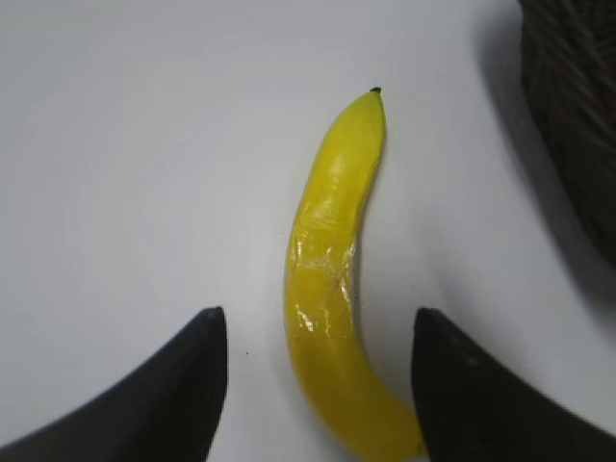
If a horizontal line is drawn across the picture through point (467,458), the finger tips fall above it.
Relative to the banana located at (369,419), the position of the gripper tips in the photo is higher.
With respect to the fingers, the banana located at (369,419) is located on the right.
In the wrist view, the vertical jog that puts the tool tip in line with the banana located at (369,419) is 88 millimeters down.
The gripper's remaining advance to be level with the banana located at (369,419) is 69 millimeters.
